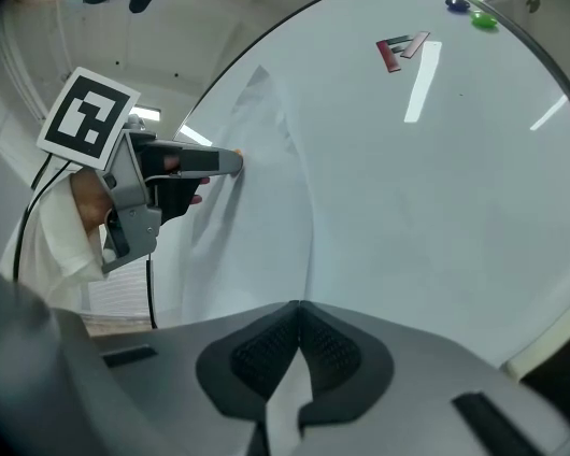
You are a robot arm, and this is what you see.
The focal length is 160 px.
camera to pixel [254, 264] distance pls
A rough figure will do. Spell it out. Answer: one hundred sixty-four millimetres
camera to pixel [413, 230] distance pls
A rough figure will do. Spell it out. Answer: seventy-nine millimetres
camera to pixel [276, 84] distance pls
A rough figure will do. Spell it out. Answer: one hundred seventy-eight millimetres
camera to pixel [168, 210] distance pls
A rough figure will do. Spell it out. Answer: one hundred seventy-seven millimetres
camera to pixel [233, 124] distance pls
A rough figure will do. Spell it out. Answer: two hundred thirty-two millimetres
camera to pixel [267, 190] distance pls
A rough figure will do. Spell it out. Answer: one hundred sixty-two millimetres
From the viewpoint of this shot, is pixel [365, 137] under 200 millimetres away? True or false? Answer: true
